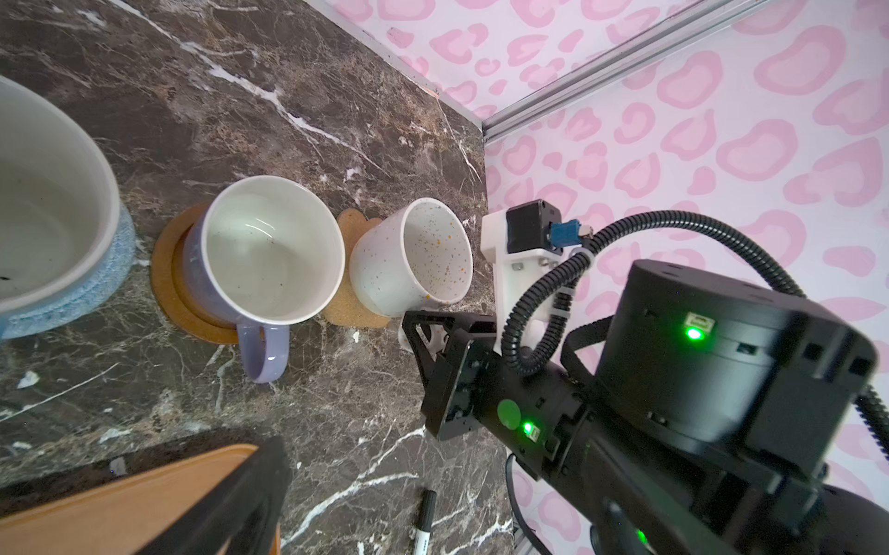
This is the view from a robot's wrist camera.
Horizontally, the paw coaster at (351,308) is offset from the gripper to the left.
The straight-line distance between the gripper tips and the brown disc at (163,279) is 23 cm.
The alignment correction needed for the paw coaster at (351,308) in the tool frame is 8 cm to the left and 9 cm down.
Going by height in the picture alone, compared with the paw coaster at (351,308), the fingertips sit lower.
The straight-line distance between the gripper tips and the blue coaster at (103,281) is 24 cm.
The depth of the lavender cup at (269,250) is 27 cm.
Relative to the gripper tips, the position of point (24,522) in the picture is lower.
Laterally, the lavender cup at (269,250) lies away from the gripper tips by 14 cm to the left.
